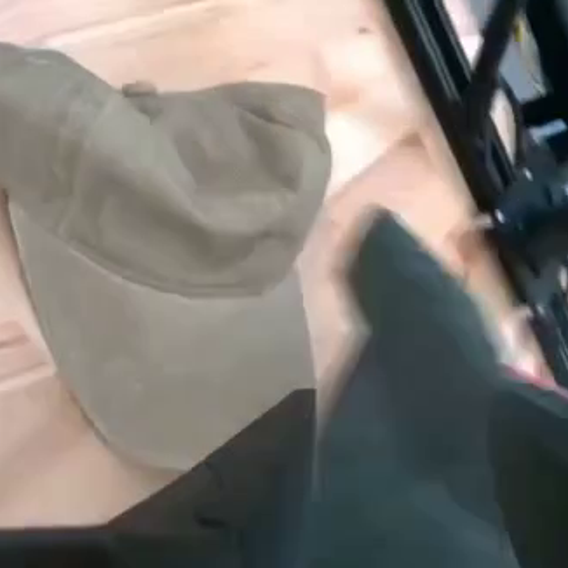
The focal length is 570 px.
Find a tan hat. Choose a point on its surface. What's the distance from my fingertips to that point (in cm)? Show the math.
Where the fingertips would meet: at (410, 413), depth: about 10.9 cm
Tan hat: at (150, 227), depth: about 21.6 cm
Forward = object depth - fingertip depth = 21.6 - 10.9 = 10.7 cm
Right of the fingertips: about -8.9 cm
Down from the fingertips: about -5.3 cm
Straight-line distance = sqrt(forward^2 + right^2 + down^2) = sqrt(10.7^2 + (-8.9)^2 + (-5.3)^2) = 14.9 cm
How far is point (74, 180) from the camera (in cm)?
20.5
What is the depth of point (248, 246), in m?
0.237
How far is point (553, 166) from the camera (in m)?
0.630
